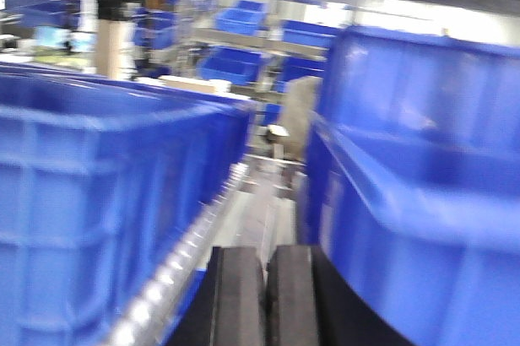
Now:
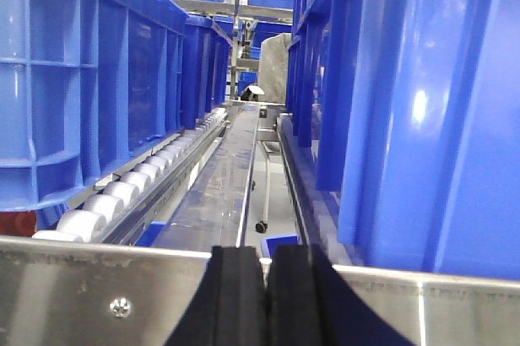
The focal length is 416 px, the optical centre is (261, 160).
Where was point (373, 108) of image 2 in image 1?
hidden
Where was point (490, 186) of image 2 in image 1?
out of view
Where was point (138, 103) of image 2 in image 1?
[163, 213]
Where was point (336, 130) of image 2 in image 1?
hidden
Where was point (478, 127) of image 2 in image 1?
out of view
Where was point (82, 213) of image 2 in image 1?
out of view
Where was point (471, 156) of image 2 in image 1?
out of view
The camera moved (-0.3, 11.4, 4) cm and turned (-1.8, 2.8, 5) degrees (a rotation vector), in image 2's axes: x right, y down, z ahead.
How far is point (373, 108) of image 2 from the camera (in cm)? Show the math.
Match in image 1: hidden, so can't triangulate
Depth by eye ~ 20.9 cm
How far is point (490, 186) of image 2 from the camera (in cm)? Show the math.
Match in image 1: out of view, so can't triangulate
Depth by eye ~ 18.7 cm
